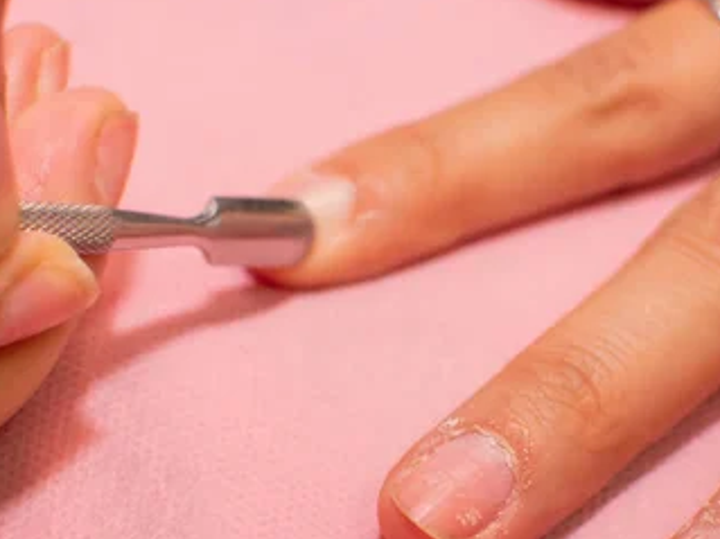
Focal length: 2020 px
Tell me which of the spot at column 511, row 10 and the spot at column 150, row 231 sits nearer to the lens. In the depth comparison of the spot at column 511, row 10 and the spot at column 150, row 231, the closer one is the spot at column 150, row 231.
Looking at this photo, what's the depth of the metal manicure tool? [millimeters] In this image, the depth of the metal manicure tool is roughly 220 mm.
Estimate how far from the lens the spot at column 150, row 452 is. [millimeters] In camera coordinates, the spot at column 150, row 452 has a depth of 216 mm.
